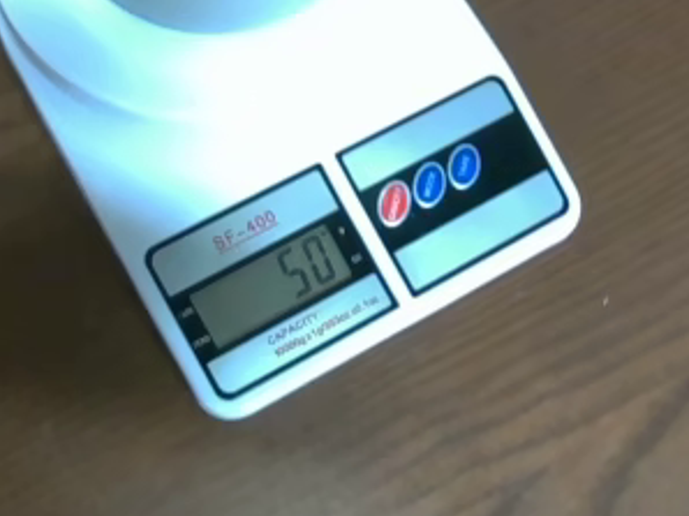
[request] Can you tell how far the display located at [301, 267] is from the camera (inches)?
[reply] 9.8 in
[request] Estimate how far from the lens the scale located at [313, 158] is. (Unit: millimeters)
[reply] 252 mm
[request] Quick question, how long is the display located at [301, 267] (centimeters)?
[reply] 5.1 cm
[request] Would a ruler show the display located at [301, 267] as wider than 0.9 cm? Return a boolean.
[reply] true
